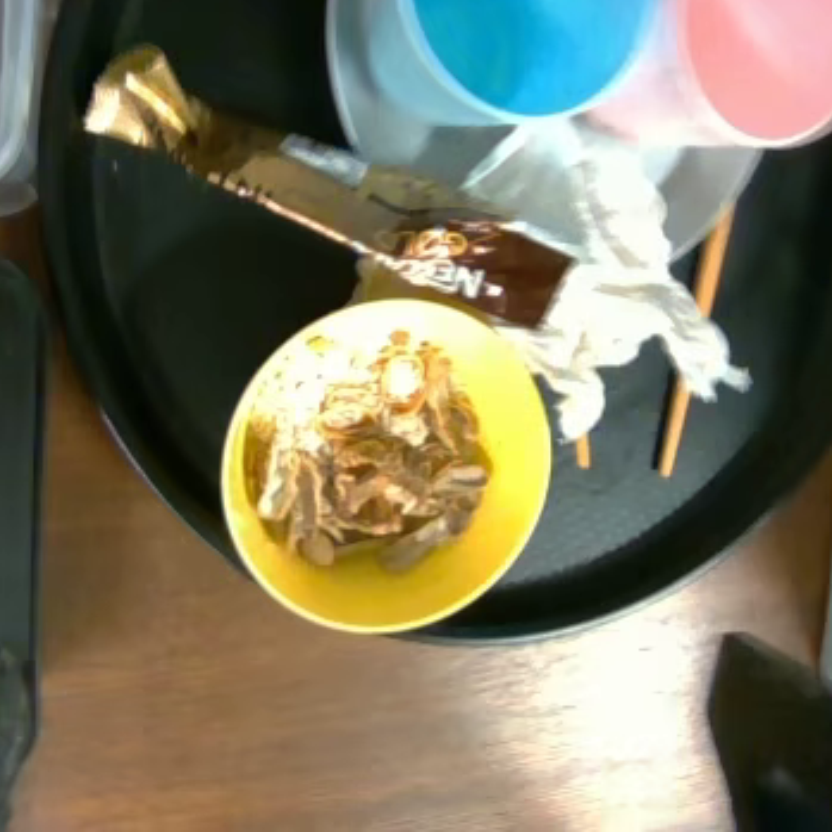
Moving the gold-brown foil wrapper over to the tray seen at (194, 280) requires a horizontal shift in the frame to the left.
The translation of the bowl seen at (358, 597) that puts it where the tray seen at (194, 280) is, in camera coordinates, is 6.1 centimetres left, 11.9 centimetres up and 0.2 centimetres back.
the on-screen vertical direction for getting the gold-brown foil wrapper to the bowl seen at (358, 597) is down
